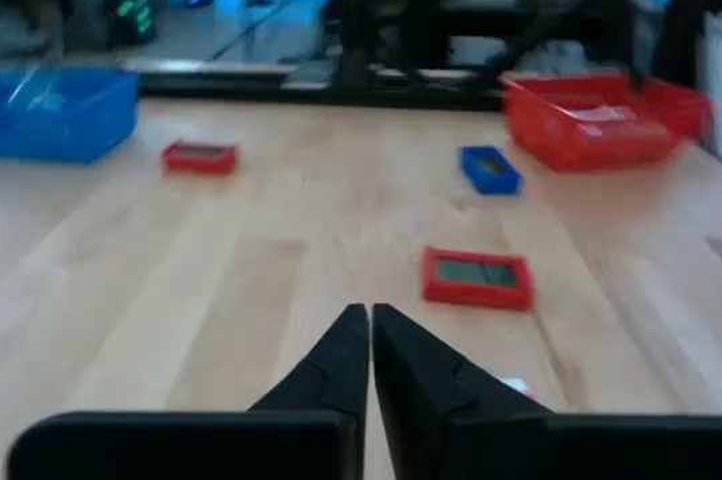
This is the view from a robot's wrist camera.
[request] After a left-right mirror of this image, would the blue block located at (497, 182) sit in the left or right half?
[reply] left
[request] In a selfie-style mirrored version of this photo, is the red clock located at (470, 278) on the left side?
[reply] yes
